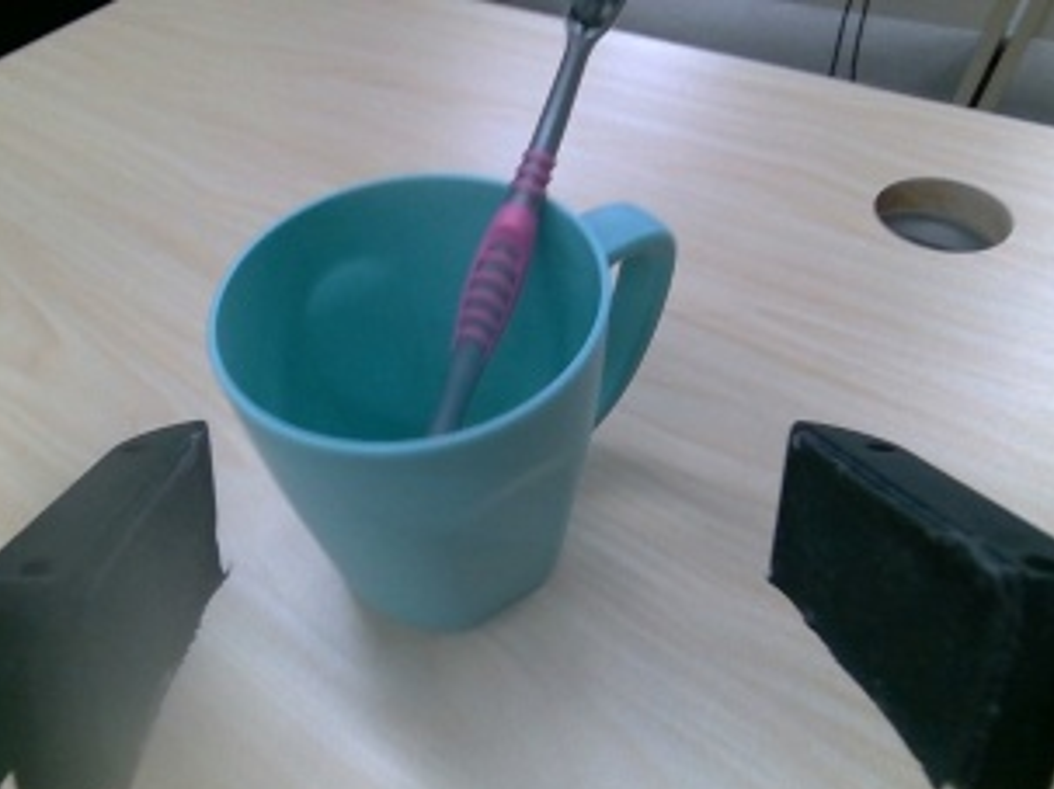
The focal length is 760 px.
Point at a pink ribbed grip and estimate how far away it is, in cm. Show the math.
Position in the image: (506, 251)
Opposite edges: (474, 341), (538, 150)
Span in the image = √((538 − 474)² + (341 − 150)²) = 201 px
True span ≈ 4.6 cm
Depth = focal length × true span ÷ span in the image = 760 × 4.6 ÷ 201 = 17.4 cm
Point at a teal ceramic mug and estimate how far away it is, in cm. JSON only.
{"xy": [433, 512], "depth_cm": 15.4}
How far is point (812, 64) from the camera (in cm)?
140.1
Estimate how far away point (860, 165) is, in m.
0.334
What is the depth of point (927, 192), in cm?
32.6
